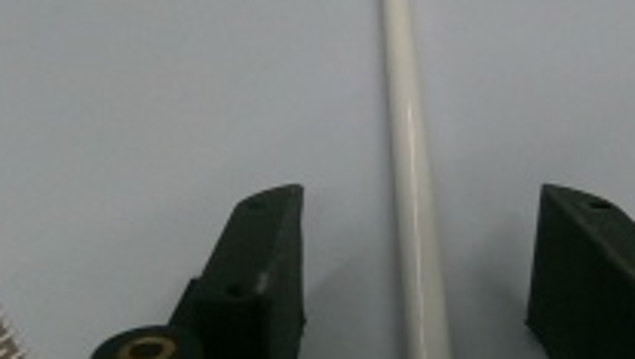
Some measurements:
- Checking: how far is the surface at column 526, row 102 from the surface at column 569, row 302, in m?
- 0.060 meters
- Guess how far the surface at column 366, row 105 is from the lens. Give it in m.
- 0.134 meters
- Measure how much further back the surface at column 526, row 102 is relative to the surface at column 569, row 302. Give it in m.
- 0.050 meters
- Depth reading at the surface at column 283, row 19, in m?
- 0.149 meters
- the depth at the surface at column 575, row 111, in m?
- 0.130 meters
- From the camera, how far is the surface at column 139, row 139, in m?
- 0.133 meters
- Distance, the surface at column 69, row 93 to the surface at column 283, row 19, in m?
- 0.048 meters
